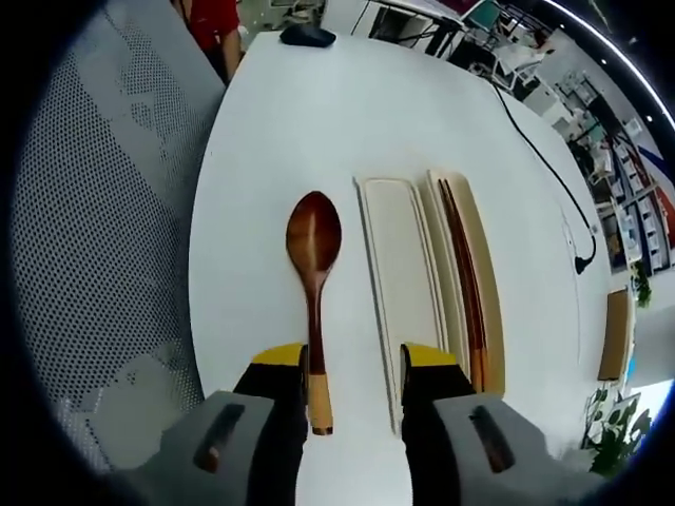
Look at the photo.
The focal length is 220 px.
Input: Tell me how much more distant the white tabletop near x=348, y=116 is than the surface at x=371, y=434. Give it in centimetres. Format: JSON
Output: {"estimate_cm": 8.9}
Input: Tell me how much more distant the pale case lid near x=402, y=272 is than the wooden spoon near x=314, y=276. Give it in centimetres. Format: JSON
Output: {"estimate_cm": 2.5}
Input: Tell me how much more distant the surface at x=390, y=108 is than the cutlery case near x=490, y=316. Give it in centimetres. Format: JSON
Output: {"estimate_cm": 7.6}
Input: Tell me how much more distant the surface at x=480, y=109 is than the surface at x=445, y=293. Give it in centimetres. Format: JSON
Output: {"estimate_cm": 14.6}
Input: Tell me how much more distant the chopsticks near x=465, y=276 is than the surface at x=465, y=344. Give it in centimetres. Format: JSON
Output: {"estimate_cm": 2.4}
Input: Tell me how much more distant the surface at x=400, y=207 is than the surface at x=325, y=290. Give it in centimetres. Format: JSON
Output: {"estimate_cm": 3.5}
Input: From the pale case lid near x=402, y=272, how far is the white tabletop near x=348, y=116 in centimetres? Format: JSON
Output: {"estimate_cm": 18.0}
